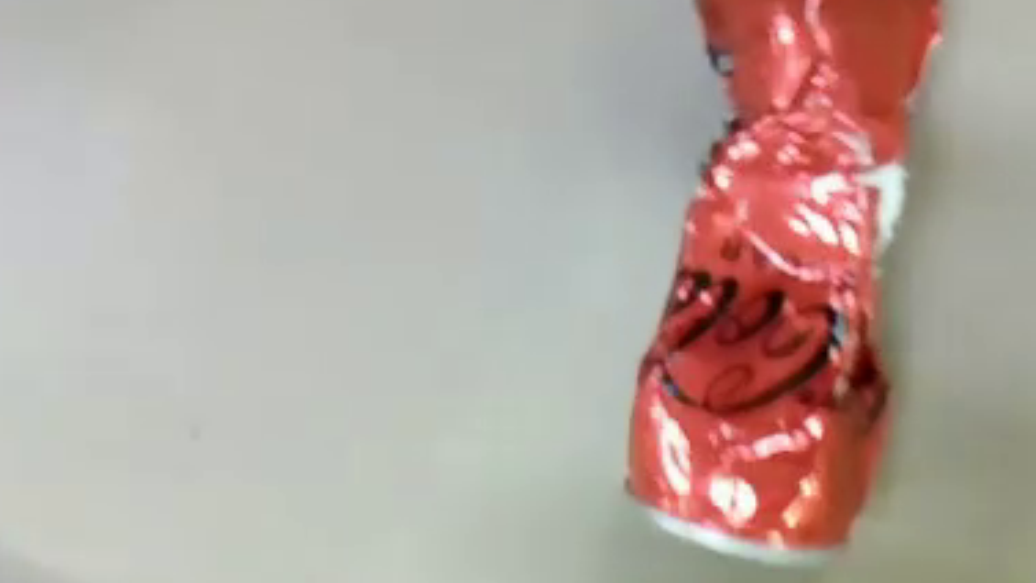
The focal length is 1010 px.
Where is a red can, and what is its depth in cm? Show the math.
Pixel: (762, 383)
Endpoints: (685, 220), (884, 248)
Size in the image = √((884 − 685)² + (248 − 220)²) = 201 px
Real size ≈ 4.0 cm
Distance = focal length × real size / size in the image = 1010 × 4.0 / 201 = 20.1 cm
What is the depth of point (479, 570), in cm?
26.3
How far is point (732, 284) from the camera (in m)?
0.20
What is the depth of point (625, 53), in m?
0.24
